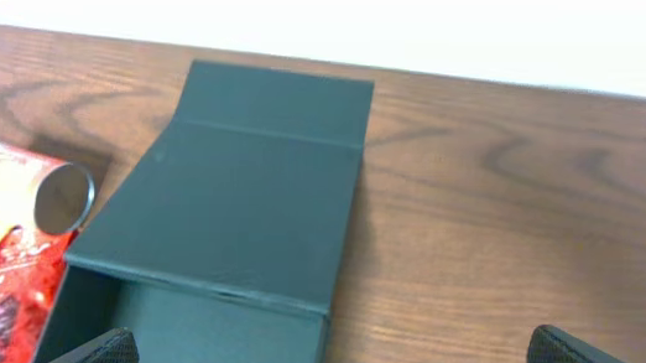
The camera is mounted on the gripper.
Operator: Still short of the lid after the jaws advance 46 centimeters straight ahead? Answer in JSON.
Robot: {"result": false}
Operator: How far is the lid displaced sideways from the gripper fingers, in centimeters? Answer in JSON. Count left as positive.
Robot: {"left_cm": 7.1}
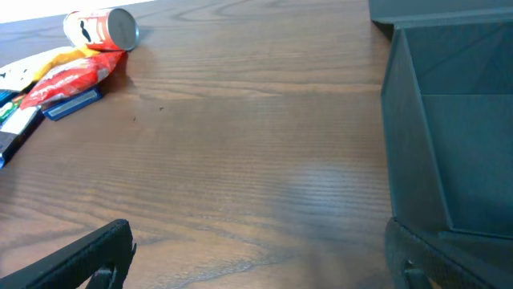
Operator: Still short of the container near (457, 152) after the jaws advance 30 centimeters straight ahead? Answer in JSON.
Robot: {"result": false}
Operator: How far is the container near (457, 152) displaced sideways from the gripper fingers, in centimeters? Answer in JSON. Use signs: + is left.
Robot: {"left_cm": -17.6}
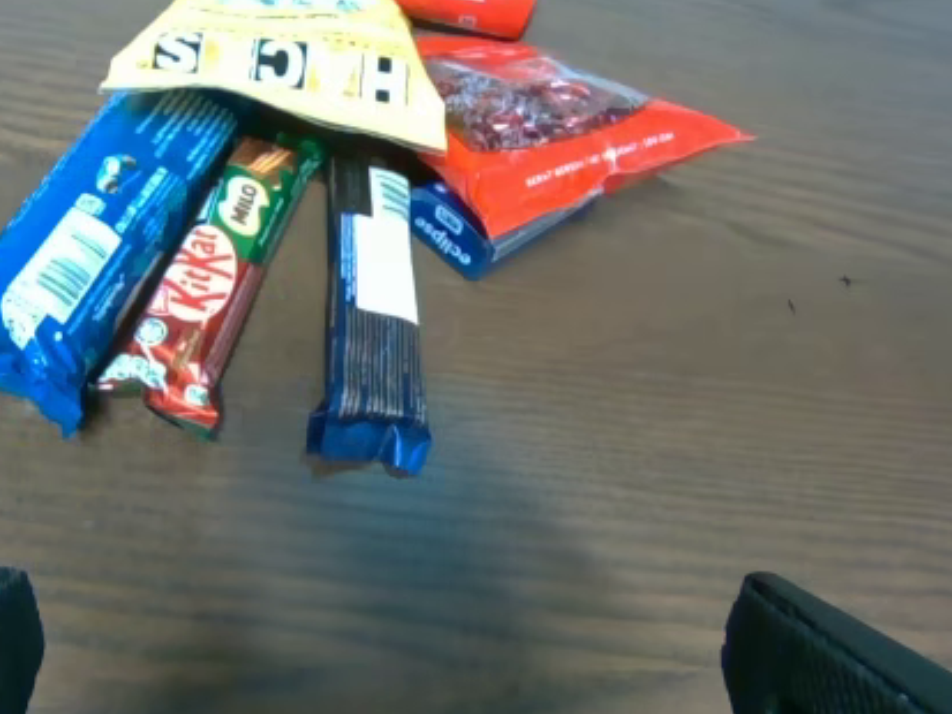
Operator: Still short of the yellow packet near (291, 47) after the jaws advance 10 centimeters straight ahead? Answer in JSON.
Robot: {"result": true}
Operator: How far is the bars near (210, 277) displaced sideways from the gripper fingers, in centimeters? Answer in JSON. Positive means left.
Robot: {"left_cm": 5.3}
